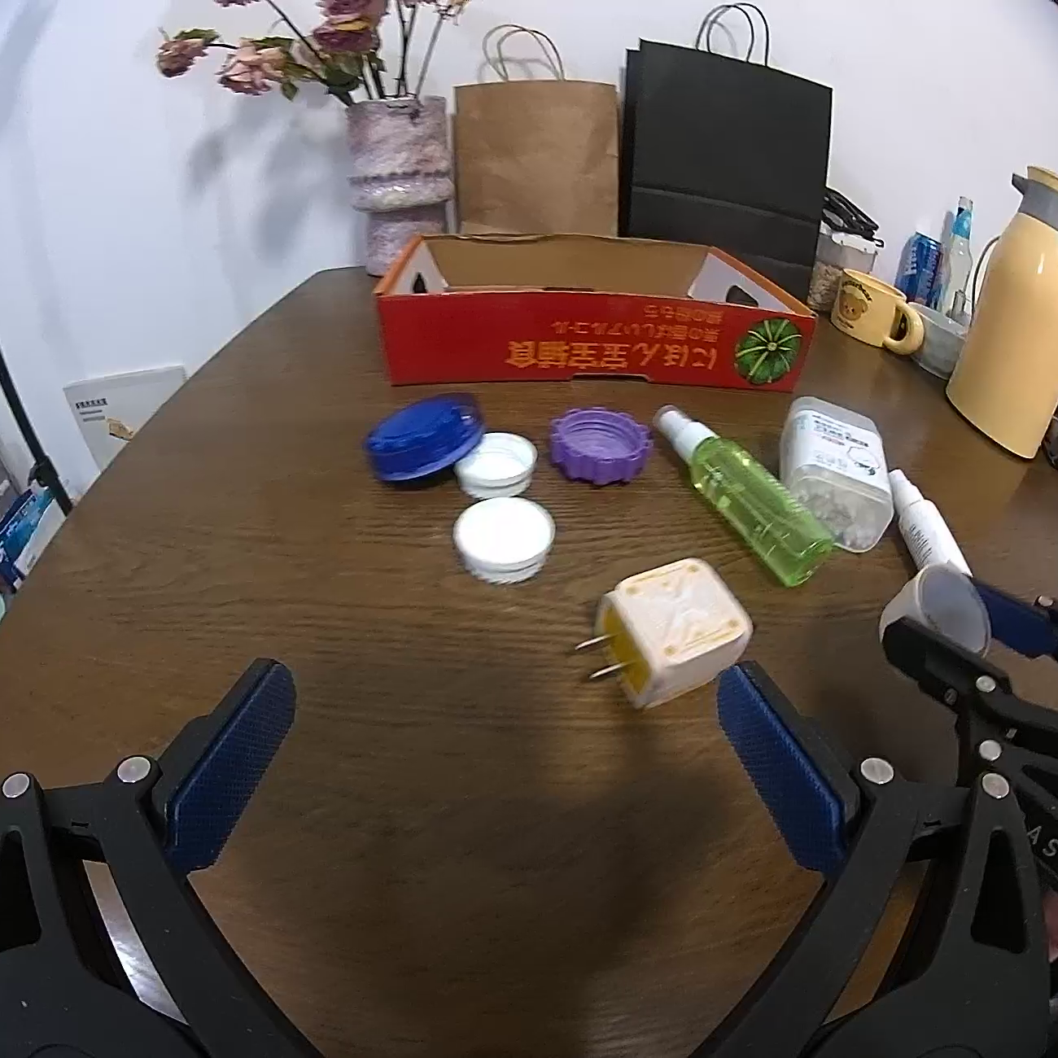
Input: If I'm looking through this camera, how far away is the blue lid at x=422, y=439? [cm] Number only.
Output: 24.7
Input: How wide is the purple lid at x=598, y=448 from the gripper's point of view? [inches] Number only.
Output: 2.2
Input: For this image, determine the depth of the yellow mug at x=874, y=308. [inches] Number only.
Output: 17.7
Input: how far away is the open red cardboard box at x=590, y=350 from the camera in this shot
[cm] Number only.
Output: 33.2
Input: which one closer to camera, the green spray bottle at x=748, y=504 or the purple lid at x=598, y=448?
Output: green spray bottle
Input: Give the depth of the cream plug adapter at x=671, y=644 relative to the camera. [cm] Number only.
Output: 15.5
